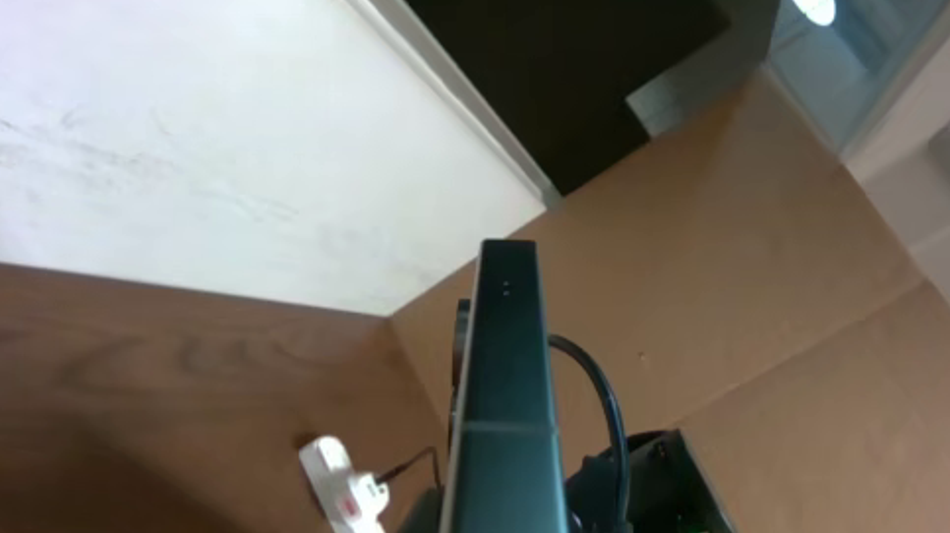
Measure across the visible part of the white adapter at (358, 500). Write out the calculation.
True size ~ 6.9 cm
Opposite edges: (328, 516), (386, 487)
Size in the image = sqrt((386 - 328)**2 + (516 - 487)**2) = 65 px
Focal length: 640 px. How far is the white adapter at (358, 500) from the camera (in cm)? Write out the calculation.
Depth = focal length * true size / size in the image = 640 * 6.9 / 65 = 67.9 cm
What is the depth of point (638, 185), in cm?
102.4
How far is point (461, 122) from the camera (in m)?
0.702
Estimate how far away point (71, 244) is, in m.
0.543
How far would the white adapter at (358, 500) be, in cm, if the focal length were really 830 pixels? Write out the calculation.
Depth = focal length * true size / size in the image = 830 * 6.9 / 65 = 88.1 cm
